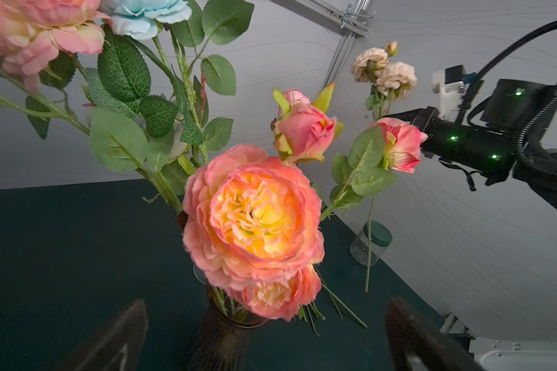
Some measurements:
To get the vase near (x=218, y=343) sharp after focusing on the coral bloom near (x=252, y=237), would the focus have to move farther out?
yes
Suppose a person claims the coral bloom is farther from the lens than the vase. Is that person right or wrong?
wrong
